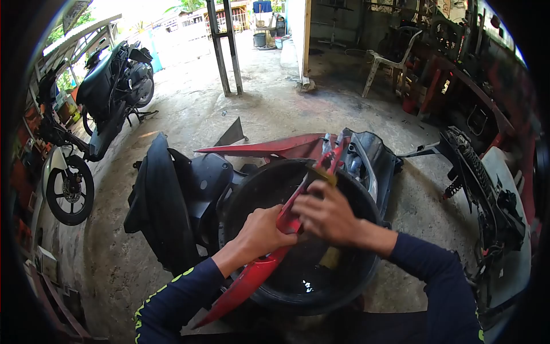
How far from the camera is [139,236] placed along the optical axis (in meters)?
0.646

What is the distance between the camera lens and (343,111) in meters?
1.221

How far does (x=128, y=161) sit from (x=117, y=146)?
17.04 inches

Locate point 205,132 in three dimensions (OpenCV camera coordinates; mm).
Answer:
(-487, -302, 1084)

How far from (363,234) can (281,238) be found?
0.156m

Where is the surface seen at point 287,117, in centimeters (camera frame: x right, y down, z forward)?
(6.5, -41.2, 116.5)

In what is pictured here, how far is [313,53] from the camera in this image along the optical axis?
1.943 meters

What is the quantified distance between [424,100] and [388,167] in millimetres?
1088

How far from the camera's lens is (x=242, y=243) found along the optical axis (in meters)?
0.282

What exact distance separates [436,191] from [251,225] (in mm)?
1170

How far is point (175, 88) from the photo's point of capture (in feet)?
5.631

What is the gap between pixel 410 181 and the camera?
2.727 feet

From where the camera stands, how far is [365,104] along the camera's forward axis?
1.301 metres

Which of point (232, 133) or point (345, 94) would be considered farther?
point (345, 94)

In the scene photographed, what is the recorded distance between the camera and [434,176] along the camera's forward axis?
0.849m

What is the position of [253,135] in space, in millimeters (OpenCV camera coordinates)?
(-150, -257, 1043)

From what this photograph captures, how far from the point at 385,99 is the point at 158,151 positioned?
5.998 ft

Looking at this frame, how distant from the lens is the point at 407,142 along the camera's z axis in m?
1.029

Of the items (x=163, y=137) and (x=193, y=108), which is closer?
(x=163, y=137)

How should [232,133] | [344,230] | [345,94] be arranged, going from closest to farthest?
1. [344,230]
2. [232,133]
3. [345,94]

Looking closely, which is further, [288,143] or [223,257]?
[288,143]

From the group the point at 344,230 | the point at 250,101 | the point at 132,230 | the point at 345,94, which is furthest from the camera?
the point at 345,94

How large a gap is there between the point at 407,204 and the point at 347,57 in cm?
222.6
